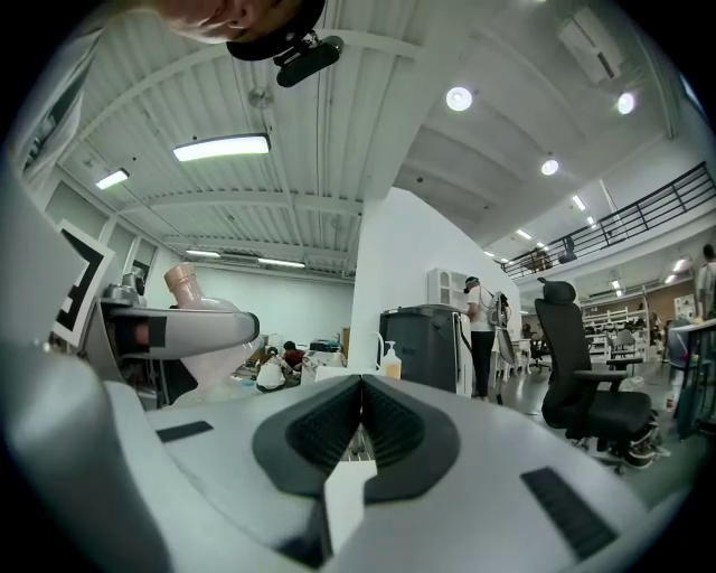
Prompt: Who is nearer to the camera, the spot at (508,242) or the spot at (216,206)?
Response: spot at (216,206)

Prompt: Who is nearer to the camera, the spot at (454,300) or the spot at (439,223)?
Response: spot at (454,300)

Prompt: Camera distance of the spot at (435,219) in metres? Number only.
Response: 3.17

Prompt: Would you say the spot at (261,243) sits under 1.8 meters away from the camera? Return a boolean.
Response: False

Prompt: The spot at (342,244) closer than 2 meters to the lens? Return a boolean.
Response: False

Prompt: Between the spot at (261,243) and the spot at (216,206), what's the distance in metres? Number only.
Response: 1.37

